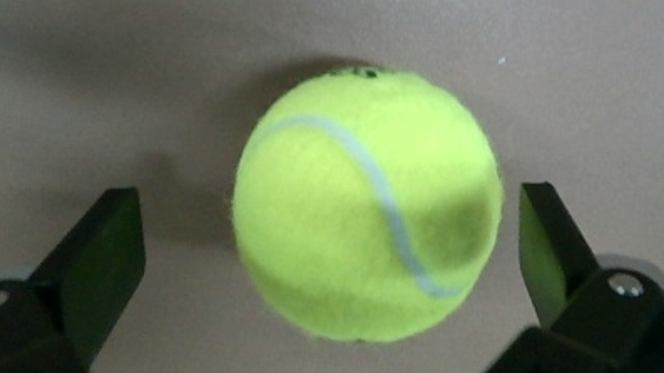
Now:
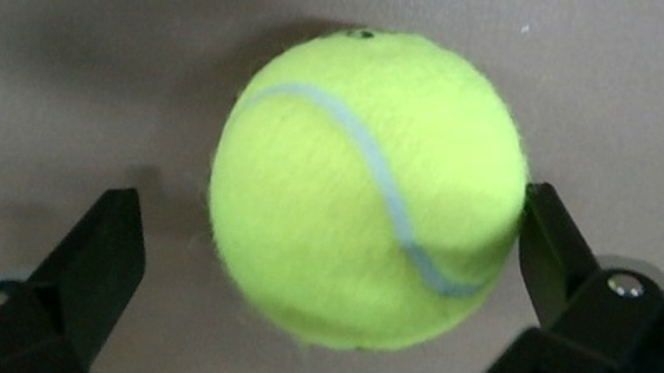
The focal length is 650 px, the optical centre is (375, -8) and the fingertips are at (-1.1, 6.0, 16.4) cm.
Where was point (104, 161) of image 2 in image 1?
[115, 149]
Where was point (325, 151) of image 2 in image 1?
[338, 176]
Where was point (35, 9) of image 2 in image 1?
[41, 12]
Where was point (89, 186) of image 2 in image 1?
[99, 172]
